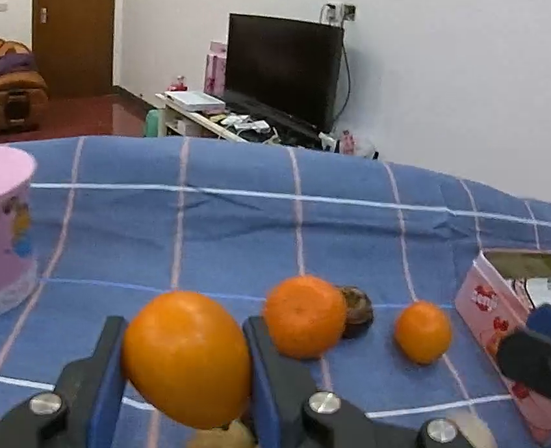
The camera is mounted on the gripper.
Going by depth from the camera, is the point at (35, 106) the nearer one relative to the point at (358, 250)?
No.
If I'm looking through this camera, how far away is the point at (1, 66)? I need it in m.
2.53
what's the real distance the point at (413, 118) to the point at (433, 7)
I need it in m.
0.44
